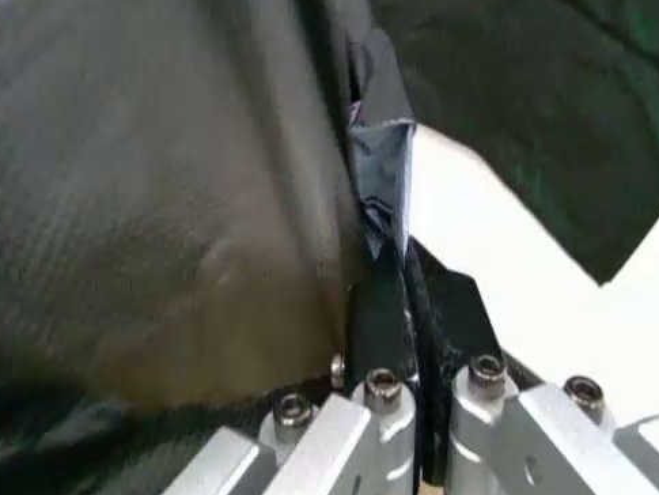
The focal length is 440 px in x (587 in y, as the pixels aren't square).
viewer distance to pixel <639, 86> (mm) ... 264
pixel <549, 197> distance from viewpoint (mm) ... 334
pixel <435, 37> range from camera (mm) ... 337
